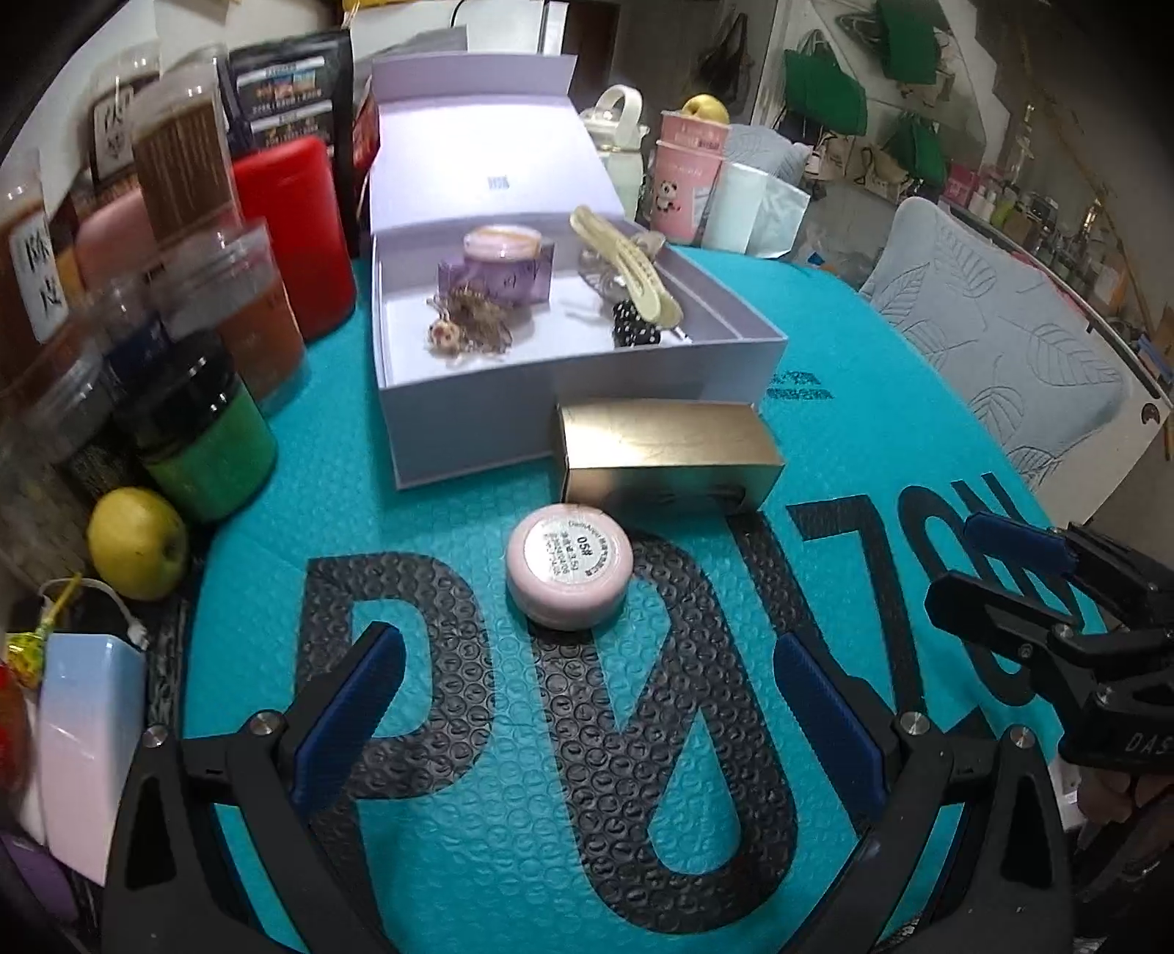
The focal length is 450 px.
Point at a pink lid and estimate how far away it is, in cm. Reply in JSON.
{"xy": [569, 558], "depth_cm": 16.7}
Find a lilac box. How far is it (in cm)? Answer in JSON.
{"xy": [495, 140], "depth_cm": 32.6}
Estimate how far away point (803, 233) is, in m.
1.733
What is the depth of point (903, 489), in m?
0.251
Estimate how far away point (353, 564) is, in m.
0.175
